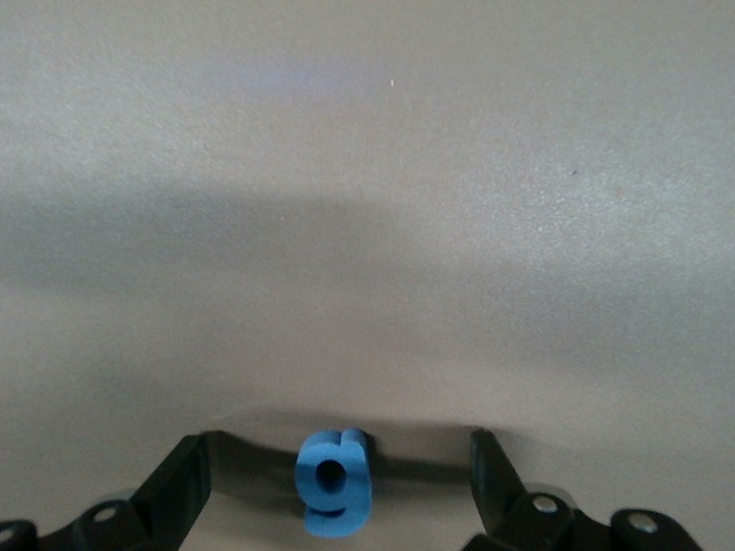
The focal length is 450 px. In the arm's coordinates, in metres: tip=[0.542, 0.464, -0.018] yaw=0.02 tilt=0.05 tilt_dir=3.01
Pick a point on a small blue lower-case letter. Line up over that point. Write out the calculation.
Small blue lower-case letter: pixel (333, 470)
Spot straight below the gripper: (340, 438)
Gap right in the picture ≈ -0.001 m
Gap up in the picture ≈ -0.003 m
Picture right, in the arm's axes = (cos(yaw), sin(yaw)) = (cos(0.02), sin(0.02)) = (1.000, 0.020)
Picture up, in the arm's axes = (-sin(yaw), cos(yaw)) = (-0.020, 1.000)
Move = gap right × picture right + gap up × picture up = -0.001 × (1.000, 0.020) + (-0.003) × (-0.020, 1.000) = (-0.001, -0.003) m
Goal = tip + move = (0.542, 0.464) + (-0.001, -0.003) = (0.541, 0.461) m
Length of the move = √((-0.001)² + (-0.003)²) = 0.003 m
Lined up before moving (within 0.02 m)? 0.003 < 0.02, so yes
